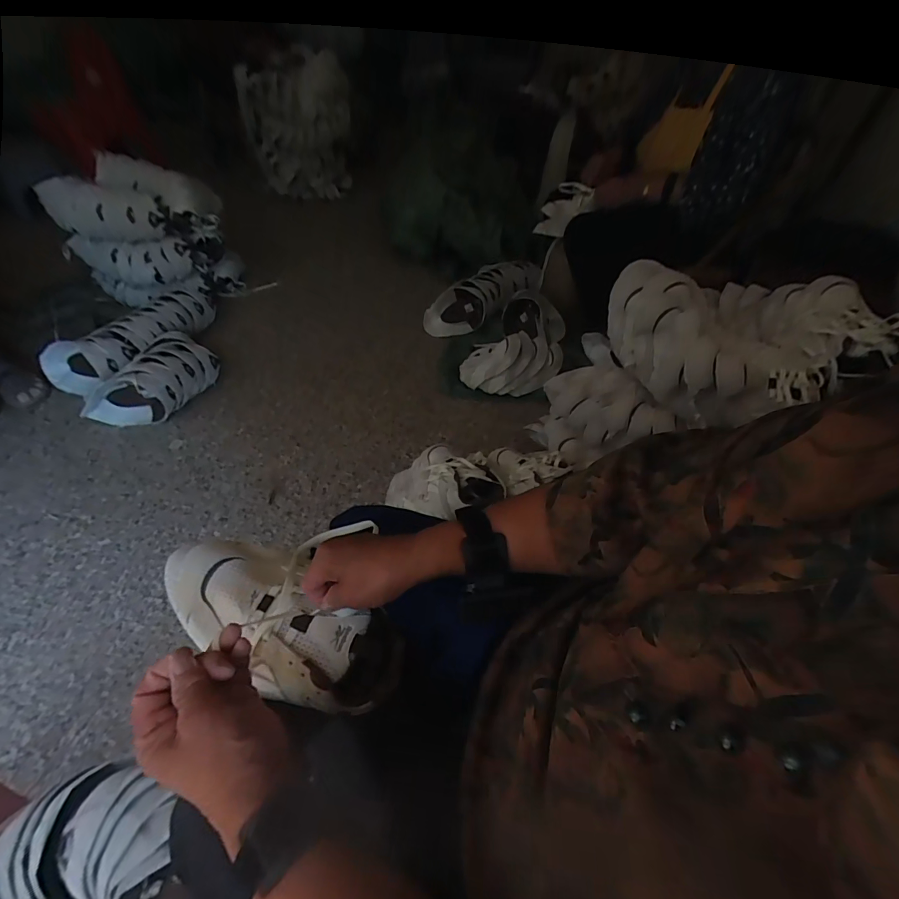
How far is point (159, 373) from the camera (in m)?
1.10
